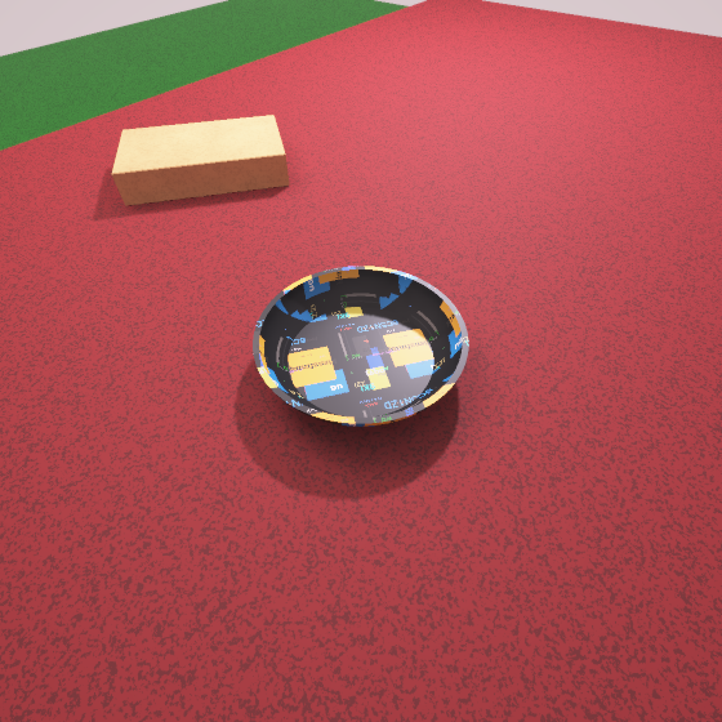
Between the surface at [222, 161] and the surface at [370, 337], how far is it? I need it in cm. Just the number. 23
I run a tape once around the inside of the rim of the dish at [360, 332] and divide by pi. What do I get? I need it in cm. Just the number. 12
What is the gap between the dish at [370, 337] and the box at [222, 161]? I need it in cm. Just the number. 17
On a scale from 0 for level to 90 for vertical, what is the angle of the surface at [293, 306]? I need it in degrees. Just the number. 58
